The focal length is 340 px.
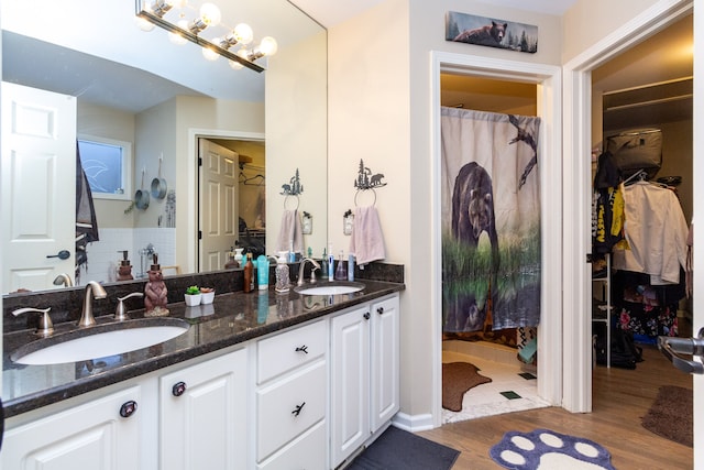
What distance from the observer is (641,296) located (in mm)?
3242

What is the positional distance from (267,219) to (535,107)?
297 centimetres

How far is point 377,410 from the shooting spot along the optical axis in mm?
1820

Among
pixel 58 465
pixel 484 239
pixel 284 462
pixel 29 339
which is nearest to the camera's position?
pixel 58 465

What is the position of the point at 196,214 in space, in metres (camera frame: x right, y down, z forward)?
(-0.77, -0.10, 1.69)

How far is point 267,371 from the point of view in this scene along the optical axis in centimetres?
123

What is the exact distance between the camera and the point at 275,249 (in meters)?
2.16

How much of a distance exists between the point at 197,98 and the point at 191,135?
20cm

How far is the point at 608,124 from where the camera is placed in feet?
13.0

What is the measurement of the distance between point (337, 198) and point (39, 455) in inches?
72.8

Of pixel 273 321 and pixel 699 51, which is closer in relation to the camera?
pixel 699 51

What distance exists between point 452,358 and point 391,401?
1.36m

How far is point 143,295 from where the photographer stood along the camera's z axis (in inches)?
55.7

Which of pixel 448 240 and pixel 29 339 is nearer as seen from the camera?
pixel 29 339

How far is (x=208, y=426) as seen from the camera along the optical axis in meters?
1.03

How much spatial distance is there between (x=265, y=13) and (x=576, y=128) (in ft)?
6.68

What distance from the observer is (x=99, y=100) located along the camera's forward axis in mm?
1364

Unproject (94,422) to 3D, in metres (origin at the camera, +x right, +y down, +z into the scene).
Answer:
(-0.61, 0.44, 0.81)

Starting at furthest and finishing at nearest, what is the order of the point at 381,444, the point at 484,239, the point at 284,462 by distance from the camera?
the point at 484,239
the point at 381,444
the point at 284,462

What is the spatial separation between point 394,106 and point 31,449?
2025 mm

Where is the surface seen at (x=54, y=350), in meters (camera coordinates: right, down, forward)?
(-0.91, 0.35, 1.05)

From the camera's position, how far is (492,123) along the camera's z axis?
7.40ft

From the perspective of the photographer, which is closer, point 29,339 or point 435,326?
point 29,339
